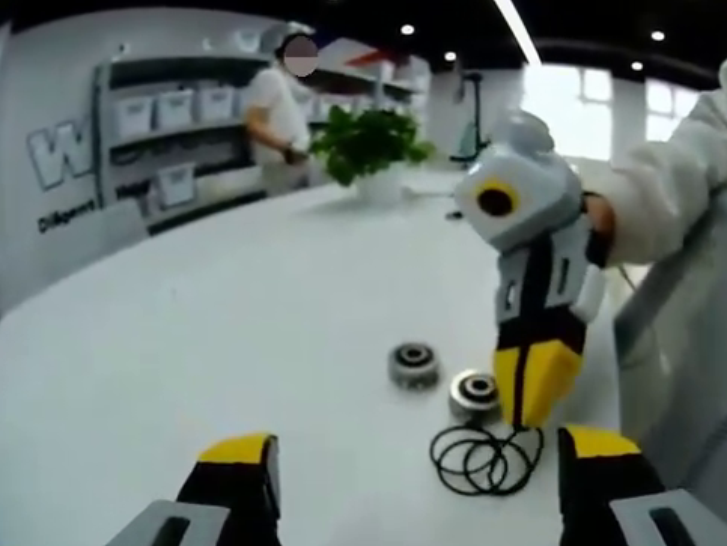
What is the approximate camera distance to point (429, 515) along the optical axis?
5.35 inches

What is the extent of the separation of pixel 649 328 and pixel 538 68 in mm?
5199

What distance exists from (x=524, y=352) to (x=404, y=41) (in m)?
4.945

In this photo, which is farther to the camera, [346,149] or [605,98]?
[605,98]

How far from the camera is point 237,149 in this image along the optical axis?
8.430 ft

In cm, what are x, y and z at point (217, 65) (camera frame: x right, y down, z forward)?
(-117.4, -156.0, 187.3)

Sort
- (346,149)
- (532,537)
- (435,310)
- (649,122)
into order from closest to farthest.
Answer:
1. (532,537)
2. (435,310)
3. (346,149)
4. (649,122)

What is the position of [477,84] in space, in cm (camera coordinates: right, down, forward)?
(75.1, -135.0, 187.7)

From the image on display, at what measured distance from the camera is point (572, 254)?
6.33 inches

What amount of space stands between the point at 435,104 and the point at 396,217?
14.589ft

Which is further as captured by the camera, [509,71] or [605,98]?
[509,71]

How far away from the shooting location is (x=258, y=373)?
0.876 feet

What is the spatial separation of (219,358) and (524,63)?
5400 millimetres

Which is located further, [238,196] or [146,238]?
[238,196]

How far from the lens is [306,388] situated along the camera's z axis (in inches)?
9.66

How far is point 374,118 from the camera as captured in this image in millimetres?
808

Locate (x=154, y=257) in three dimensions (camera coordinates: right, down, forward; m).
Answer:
(-0.518, -0.042, 0.664)

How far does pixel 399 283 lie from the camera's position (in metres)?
0.418

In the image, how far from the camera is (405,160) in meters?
0.859

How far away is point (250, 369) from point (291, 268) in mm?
248

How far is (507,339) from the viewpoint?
178 mm

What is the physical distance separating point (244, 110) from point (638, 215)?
2463 millimetres

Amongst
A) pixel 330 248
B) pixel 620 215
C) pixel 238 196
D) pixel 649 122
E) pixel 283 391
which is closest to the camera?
pixel 620 215
